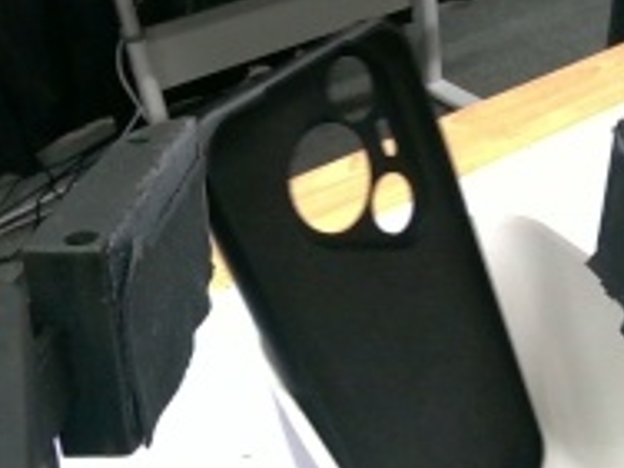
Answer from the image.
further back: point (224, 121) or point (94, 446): point (224, 121)
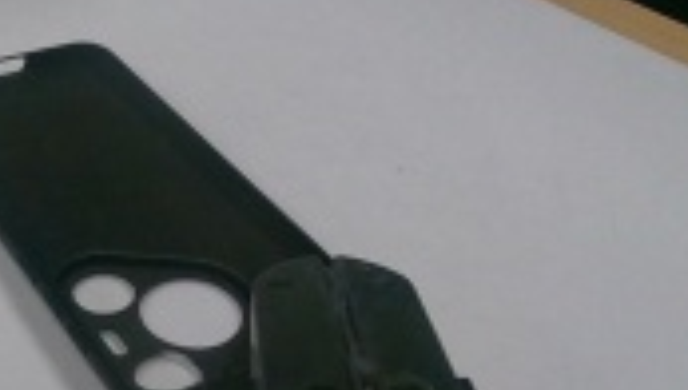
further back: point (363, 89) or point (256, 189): point (363, 89)
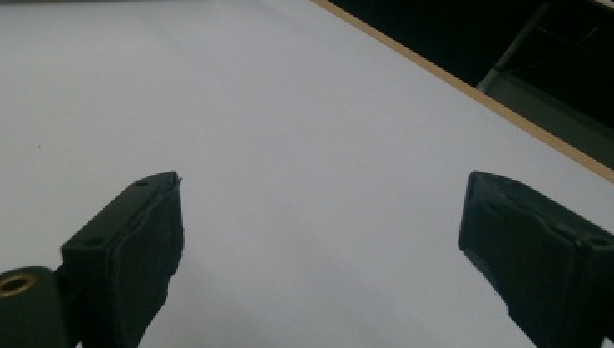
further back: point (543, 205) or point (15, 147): point (15, 147)
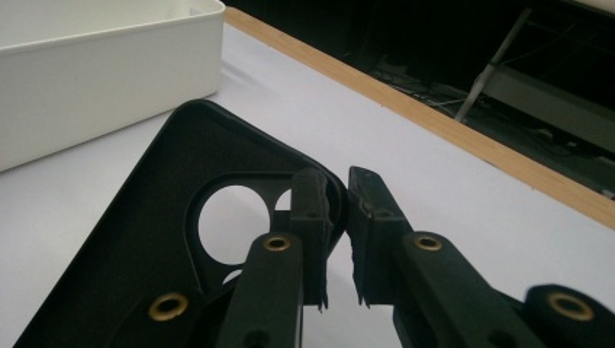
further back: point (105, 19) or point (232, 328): point (105, 19)
